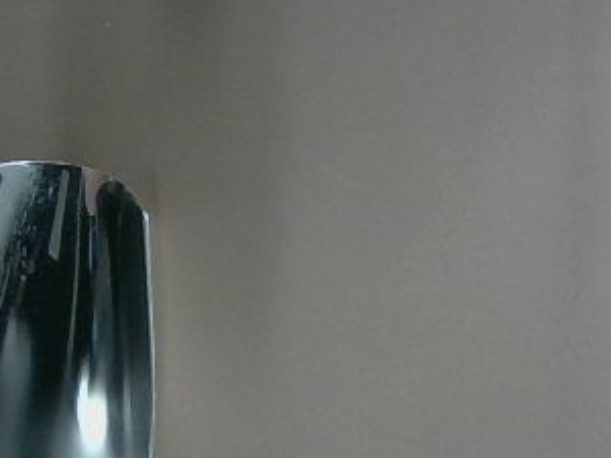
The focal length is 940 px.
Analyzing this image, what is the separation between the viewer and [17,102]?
0.344 metres

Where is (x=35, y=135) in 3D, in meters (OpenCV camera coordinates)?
(-0.099, -0.034, 0.344)

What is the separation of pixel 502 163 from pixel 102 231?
0.488 ft

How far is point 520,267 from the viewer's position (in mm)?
354

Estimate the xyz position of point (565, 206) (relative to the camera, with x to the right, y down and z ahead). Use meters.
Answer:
(0.098, -0.008, 0.354)

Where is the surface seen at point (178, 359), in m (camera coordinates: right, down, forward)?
(-0.047, 0.048, 0.350)

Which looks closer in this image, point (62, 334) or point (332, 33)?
point (62, 334)

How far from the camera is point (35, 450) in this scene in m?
0.321

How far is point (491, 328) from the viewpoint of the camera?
354 mm

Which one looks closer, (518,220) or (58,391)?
(58,391)

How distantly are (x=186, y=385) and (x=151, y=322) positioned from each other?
0.029 meters

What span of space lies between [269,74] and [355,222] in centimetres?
6.4

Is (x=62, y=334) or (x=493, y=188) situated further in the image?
(x=493, y=188)

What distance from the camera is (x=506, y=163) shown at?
1.155 feet

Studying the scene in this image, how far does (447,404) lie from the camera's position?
0.355 m

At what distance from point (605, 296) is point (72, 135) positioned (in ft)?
0.682

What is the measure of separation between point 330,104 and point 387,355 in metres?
0.096

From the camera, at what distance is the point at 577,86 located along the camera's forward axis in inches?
13.86

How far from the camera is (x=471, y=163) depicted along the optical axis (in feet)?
1.154

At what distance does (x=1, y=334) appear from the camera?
0.322m

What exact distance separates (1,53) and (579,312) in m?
0.235
